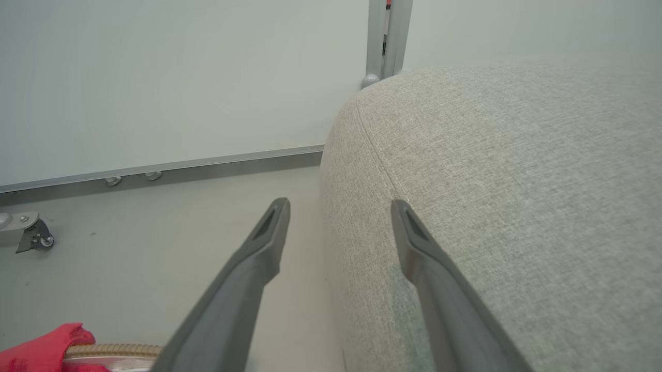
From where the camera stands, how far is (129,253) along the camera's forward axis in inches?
21.34

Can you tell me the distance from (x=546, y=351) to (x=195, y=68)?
603mm

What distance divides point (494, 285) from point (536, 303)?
0.050 ft

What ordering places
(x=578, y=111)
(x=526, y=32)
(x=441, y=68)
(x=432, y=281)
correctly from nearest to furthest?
(x=432, y=281)
(x=578, y=111)
(x=441, y=68)
(x=526, y=32)

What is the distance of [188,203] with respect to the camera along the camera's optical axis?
64.4 cm

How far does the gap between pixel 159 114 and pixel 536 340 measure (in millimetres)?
666

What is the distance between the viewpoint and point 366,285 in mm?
158

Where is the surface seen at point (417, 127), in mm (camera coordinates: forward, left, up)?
(183, -64, 57)

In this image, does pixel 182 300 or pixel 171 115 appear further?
pixel 171 115

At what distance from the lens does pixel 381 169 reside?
18.1cm

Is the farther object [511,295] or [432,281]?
[511,295]

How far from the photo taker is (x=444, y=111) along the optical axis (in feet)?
0.607

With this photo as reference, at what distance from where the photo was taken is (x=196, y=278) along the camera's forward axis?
49.9cm

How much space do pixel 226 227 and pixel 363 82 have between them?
443mm

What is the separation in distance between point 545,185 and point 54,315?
74.5 centimetres

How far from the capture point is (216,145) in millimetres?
598

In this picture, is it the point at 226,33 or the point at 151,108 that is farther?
the point at 151,108

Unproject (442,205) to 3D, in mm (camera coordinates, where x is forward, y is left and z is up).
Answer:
(137, -62, 0)

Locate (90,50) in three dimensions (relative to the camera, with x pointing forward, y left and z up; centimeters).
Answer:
(42.6, 42.8, 27.8)

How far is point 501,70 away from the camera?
218 mm

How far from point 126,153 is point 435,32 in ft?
2.376

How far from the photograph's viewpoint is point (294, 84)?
0.523m

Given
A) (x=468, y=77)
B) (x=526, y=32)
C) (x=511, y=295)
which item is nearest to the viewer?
(x=511, y=295)
